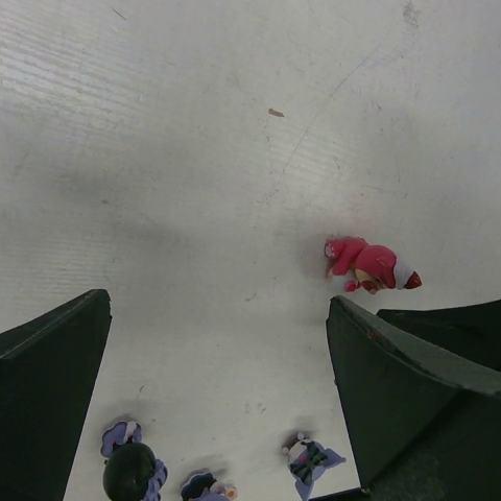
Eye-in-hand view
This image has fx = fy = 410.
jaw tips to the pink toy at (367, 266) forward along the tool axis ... 99mm
